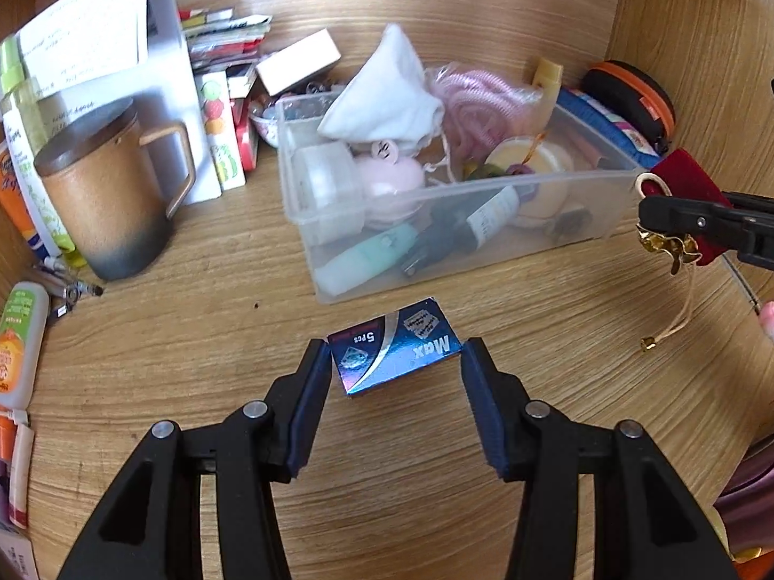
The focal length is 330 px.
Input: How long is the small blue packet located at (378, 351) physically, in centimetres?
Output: 5
